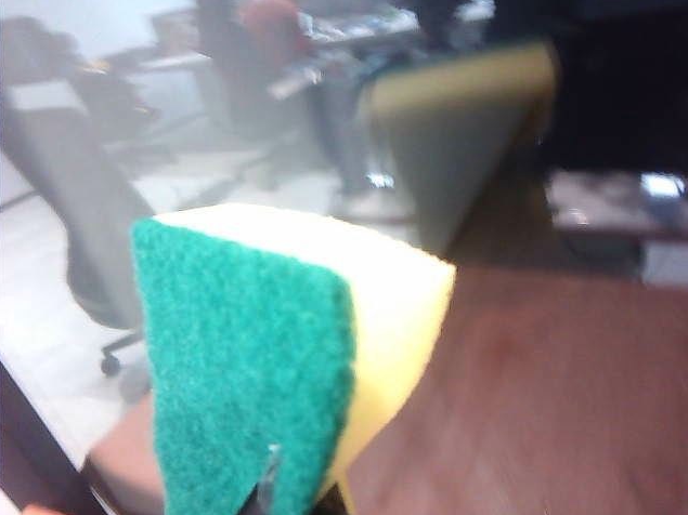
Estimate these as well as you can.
Estimate how far the spot at pixel (588, 439) lies from the spot at pixel (132, 377) in the physical scene. No need to be exact.
=> 564 mm
Estimate how far the spot at pixel (550, 360) lies from the spot at pixel (116, 225) in the physical scene. No need to be exact.
=> 546 mm
Estimate how far the spot at pixel (580, 493) lies from the spot at pixel (124, 222) in the physical scene. No need to be exact.
=> 579 mm
Along the viewing direction, how far away is the spot at pixel (550, 360)? No need to be exact.
=> 555 mm
Which is closest to the camera between the spot at pixel (580, 493) and the spot at pixel (132, 377)?
=> the spot at pixel (580, 493)
Depth of the spot at pixel (588, 439) from the viewer? No need to be exact.
=> 465 mm
Camera-to-spot at pixel (519, 423) range? No need to be exact.
=> 494 mm
